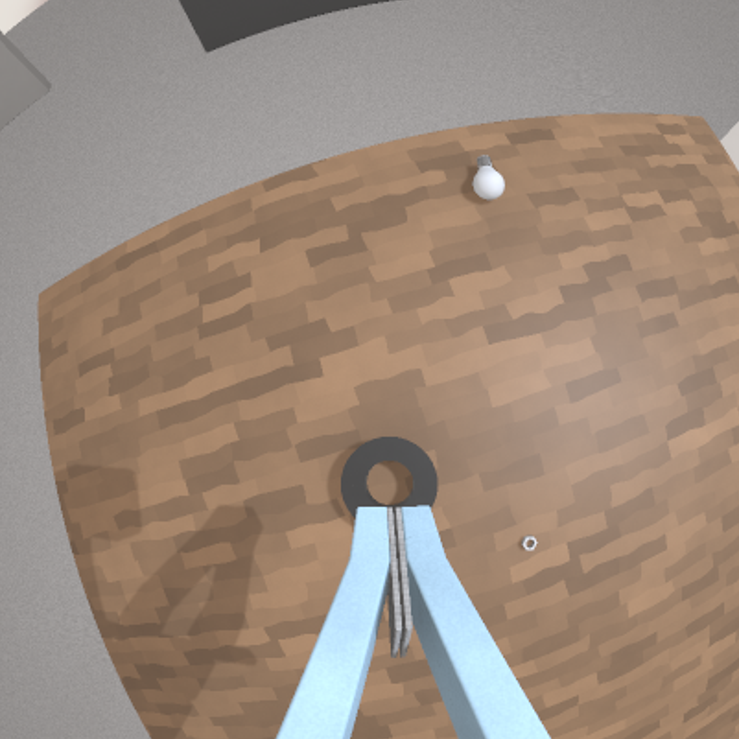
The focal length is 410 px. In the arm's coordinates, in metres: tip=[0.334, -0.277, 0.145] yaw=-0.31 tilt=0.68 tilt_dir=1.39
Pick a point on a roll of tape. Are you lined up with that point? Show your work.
Roll of tape: pixel (387, 452)
Where the gripper would land if lowered straight down: (398, 480)
Gap right in the picture: about -0.008 m
Gap up in the picture: about 0.021 m
Picture right, in the arm's axes = (cos(yaw), sin(yaw)) = (cos(-0.31), sin(-0.31)) = (0.952, -0.305)
Picture up, in the arm's axes = (-sin(yaw), cos(yaw)) = (0.305, 0.952)
Move = gap right * picture right + gap up * picture up = -0.008 * (0.952, -0.305) + 0.021 * (0.305, 0.952) = (-0.001, 0.022) m
New position = tip + move = (0.334, -0.277) + (-0.001, 0.022) = (0.333, -0.255) m
Distance to move = sqrt((-0.001)^2 + 0.022^2) = 0.022 m
Lined up (within 0.02 m)? 0.022 >= 0.02, so no
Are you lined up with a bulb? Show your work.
Bulb: pixel (487, 179)
Where the gripper would land if lowered straight down: (398, 480)
Gap right in the picture: about 0.071 m
Gap up in the picture: about 0.221 m
Picture right, in the arm's axes = (cos(yaw), sin(yaw)) = (cos(-0.31), sin(-0.31)) = (0.952, -0.305)
Picture up, in the arm's axes = (-sin(yaw), cos(yaw)) = (0.305, 0.952)
Move = gap right * picture right + gap up * picture up = 0.071 * (0.952, -0.305) + 0.221 * (0.305, 0.952) = (0.135, 0.189) m
New position = tip + move = (0.334, -0.277) + (0.135, 0.189) = (0.469, -0.088) m
Distance to move = sqrt(0.135^2 + 0.189^2) = 0.232 m
Lined up (within 0.02 m)? 0.232 >= 0.02, so no
